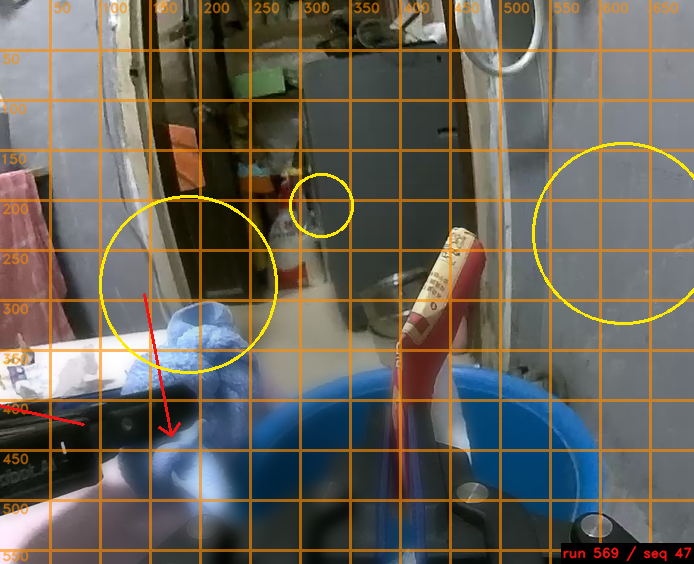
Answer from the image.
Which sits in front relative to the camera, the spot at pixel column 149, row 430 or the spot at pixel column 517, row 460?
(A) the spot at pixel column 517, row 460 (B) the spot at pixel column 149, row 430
B
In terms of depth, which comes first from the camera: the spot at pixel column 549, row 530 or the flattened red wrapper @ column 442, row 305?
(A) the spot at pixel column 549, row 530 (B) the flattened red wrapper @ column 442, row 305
A
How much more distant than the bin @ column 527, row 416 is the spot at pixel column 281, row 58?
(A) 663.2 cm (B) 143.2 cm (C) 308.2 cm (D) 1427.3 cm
B
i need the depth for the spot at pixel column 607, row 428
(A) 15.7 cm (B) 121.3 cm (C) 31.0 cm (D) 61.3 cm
D
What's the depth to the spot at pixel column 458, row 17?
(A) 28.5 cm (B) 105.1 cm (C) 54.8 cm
C
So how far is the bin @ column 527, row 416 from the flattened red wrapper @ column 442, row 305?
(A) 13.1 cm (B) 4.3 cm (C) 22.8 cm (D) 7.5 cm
C
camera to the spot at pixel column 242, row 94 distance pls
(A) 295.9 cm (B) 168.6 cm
B
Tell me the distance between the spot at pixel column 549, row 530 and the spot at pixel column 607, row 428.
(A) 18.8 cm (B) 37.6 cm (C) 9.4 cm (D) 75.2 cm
D
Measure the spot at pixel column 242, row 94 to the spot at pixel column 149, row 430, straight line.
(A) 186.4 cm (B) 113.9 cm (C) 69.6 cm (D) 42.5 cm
A
